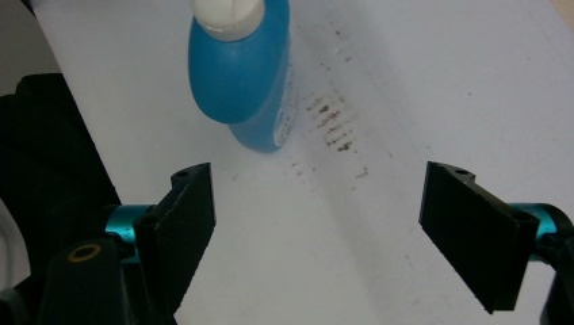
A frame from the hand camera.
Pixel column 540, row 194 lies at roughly 29 centimetres from the camera.
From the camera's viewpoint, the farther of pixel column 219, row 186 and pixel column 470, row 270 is pixel column 219, row 186.
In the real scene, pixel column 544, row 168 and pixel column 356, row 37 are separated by 23 centimetres, point to point.
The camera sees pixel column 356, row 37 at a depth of 32 centimetres.
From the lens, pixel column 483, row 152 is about 30 centimetres away.
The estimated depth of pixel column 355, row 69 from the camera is 31 centimetres.
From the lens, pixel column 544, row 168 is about 29 centimetres away.
